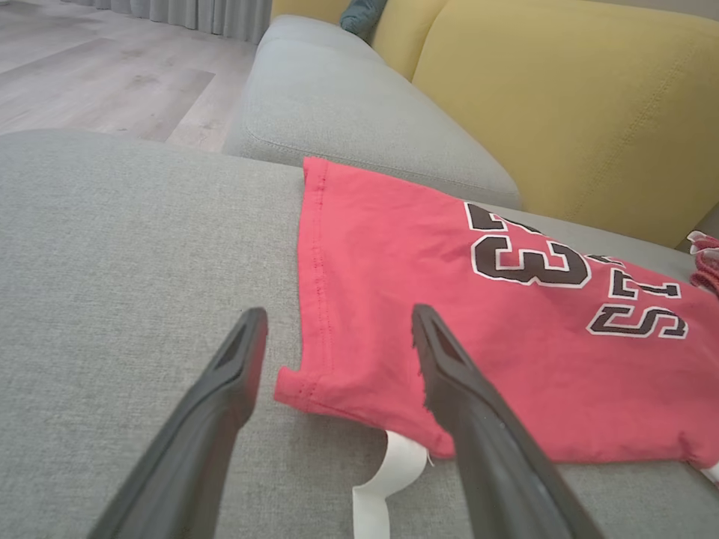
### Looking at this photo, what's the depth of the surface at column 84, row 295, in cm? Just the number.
19.4

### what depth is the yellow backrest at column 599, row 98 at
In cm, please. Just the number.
65.4

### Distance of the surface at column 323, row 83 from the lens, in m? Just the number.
0.858

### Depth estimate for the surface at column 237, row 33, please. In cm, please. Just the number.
321.6

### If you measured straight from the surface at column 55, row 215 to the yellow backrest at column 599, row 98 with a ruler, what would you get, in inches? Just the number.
31.3

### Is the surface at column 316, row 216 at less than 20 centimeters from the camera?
no

